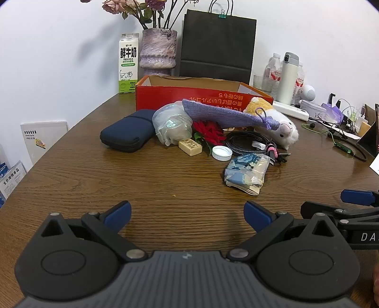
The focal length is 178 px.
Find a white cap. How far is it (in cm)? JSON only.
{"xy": [221, 152], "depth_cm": 25.1}
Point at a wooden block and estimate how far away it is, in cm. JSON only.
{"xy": [190, 147], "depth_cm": 25.5}
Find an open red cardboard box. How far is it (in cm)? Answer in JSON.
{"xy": [165, 94], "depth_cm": 35.3}
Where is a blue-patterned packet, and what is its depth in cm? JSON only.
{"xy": [246, 173], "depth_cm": 20.1}
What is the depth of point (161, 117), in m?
0.253
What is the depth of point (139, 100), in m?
0.355
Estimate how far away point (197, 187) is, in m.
0.201
